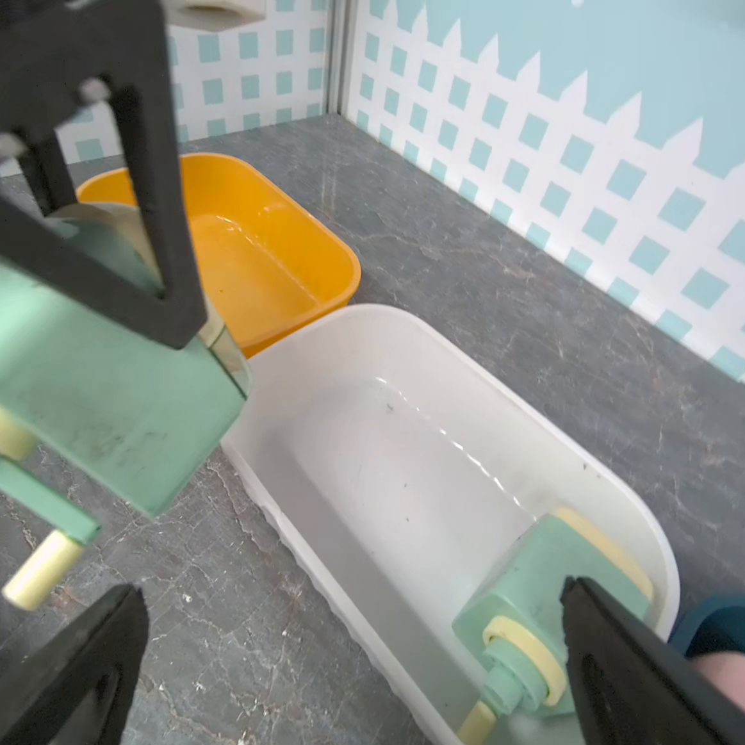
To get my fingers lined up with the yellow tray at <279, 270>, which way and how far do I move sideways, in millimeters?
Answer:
72mm to the left
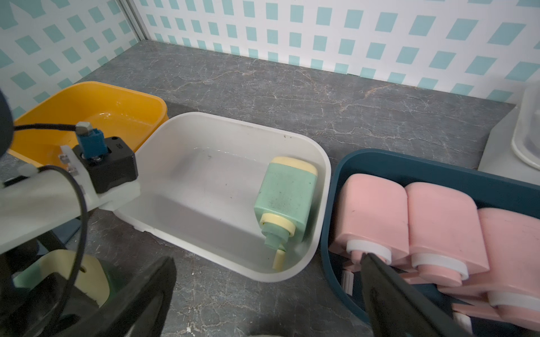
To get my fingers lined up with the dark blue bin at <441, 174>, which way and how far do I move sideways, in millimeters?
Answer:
196mm to the right
